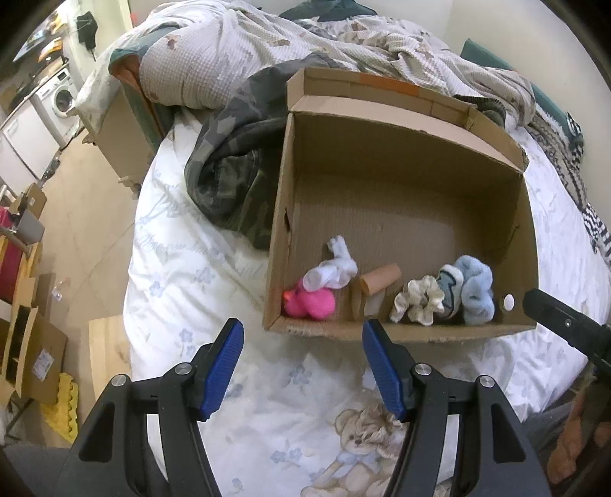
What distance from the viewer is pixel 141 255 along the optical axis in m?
0.26

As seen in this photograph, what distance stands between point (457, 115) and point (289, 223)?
35.1cm

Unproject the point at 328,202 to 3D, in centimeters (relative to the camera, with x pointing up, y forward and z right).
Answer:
(6.9, 27.4, 3.0)

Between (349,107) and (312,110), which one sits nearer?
(312,110)

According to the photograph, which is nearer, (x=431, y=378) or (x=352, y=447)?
(x=431, y=378)

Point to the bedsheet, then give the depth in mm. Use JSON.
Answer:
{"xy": [183, 275], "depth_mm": 251}

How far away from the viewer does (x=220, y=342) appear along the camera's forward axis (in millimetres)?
91

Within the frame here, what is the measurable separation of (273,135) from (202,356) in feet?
0.93

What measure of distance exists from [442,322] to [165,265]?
341 mm

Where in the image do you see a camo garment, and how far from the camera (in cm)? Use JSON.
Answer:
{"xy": [233, 184], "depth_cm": 25.7}

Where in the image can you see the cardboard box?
(529,229)

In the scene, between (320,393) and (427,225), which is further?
(427,225)

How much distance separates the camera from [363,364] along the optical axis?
0.22m

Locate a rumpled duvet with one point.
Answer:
[237,50]

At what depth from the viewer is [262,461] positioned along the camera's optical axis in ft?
0.56

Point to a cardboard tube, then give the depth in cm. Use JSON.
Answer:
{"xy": [382, 285], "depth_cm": 23.7}

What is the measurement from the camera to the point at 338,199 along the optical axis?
0.901 ft

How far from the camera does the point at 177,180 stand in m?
0.31

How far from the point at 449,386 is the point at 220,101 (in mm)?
468

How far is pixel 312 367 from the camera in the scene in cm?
22.1

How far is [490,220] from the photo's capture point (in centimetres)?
24.8

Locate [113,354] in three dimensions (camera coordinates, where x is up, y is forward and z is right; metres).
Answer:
(-0.275, 0.482, -0.555)
